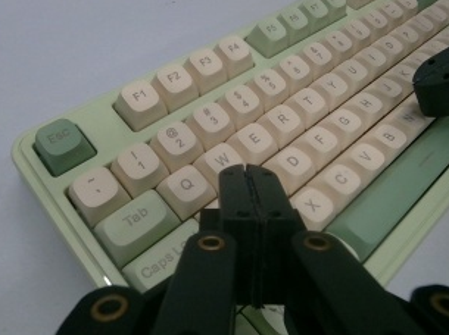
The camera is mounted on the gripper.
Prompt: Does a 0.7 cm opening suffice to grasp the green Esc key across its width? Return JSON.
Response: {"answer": false}

